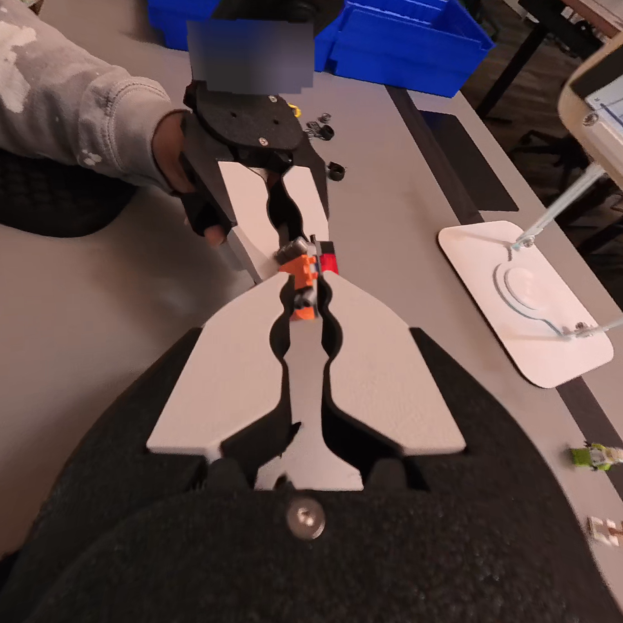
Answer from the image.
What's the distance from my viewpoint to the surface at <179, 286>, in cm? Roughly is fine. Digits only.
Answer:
30
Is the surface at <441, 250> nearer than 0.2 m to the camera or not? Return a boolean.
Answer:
False
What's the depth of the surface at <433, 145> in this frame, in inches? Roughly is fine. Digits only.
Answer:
21
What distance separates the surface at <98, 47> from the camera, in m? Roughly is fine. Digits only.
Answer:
0.42
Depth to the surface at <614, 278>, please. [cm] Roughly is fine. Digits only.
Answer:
171
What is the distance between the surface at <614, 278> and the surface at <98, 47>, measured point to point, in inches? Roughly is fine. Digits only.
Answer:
91
